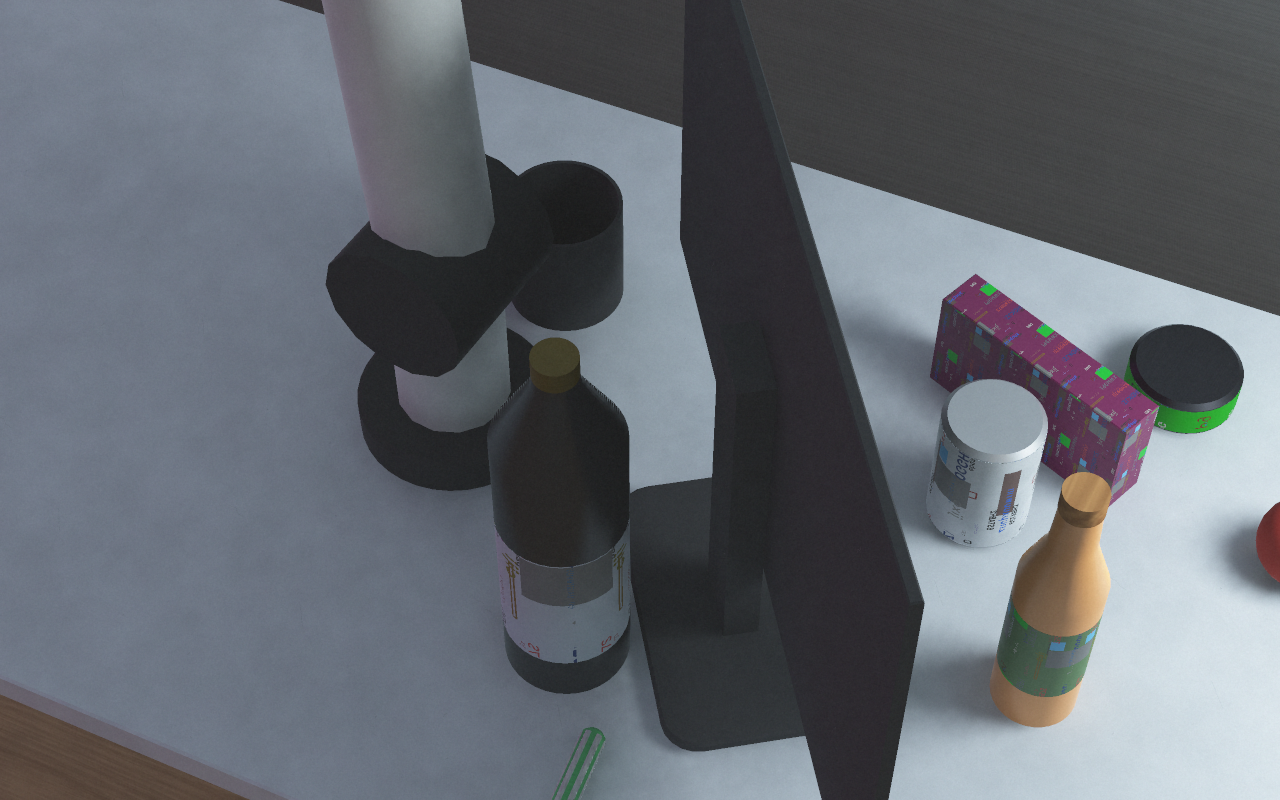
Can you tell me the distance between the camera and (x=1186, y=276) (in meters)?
2.04

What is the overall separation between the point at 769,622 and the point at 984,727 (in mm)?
164

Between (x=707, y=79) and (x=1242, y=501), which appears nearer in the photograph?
(x=707, y=79)

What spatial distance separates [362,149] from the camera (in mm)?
1418

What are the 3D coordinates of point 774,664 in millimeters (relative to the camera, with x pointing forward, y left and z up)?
(1525, -93, -182)

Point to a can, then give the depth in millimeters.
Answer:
[1186,376], 1652 millimeters

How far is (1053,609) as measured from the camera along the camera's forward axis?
1397 millimetres

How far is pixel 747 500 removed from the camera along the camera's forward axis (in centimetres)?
141.7

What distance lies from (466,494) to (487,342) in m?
0.13

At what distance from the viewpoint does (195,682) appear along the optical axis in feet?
5.01

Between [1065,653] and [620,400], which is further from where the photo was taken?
[620,400]

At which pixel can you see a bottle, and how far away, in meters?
(562, 524), 1.364 meters

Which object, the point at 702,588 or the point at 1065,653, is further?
the point at 702,588

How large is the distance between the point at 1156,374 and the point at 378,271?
0.59 metres

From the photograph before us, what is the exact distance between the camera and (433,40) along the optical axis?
1343mm

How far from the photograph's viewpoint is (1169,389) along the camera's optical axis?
1644 mm

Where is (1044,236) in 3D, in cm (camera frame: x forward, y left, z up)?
(207.8, -38.0, 15.3)

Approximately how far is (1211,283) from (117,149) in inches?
38.71

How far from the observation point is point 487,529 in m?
1.61
